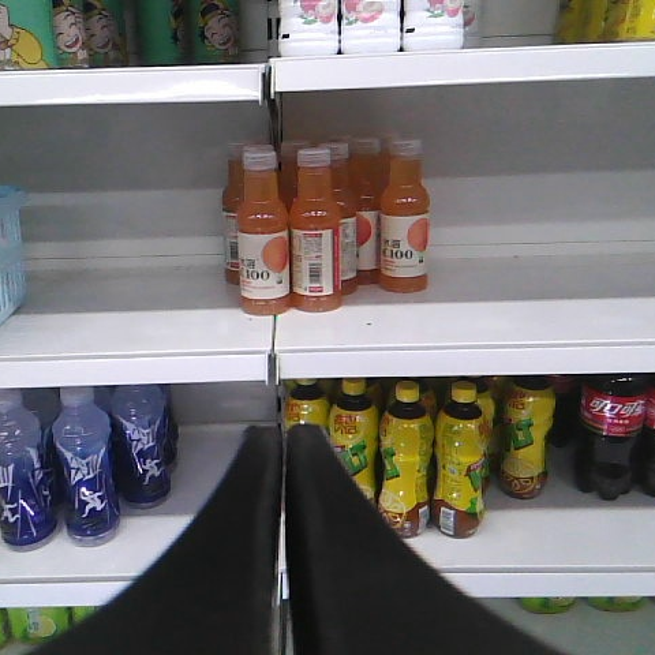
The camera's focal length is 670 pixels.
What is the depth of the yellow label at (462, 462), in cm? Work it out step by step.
Actual span ~ 5.5 cm
Edge pixels: (439, 462), (484, 463)
Span in pixels = sqrt((484 - 439)**2 + (463 - 462)**2) = 45 px
Distance from the camera = focal length * actual span / span in pixels = 670 * 5.5 / 45 = 81.9 cm
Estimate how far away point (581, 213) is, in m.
1.027
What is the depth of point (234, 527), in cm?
8.3
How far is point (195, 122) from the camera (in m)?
1.003
